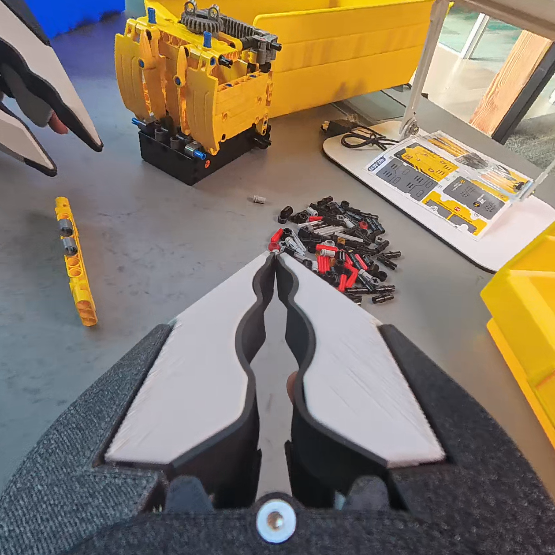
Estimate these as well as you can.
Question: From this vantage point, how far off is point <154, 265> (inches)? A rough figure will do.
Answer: 9 inches.

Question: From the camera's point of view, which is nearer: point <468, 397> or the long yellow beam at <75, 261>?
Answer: Point <468, 397>.

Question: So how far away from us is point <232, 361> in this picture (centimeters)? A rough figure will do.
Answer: 8 centimeters.

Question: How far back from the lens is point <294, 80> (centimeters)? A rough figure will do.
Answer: 37 centimeters.

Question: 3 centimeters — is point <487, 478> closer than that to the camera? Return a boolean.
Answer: False

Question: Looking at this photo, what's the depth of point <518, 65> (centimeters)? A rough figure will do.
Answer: 208 centimeters.

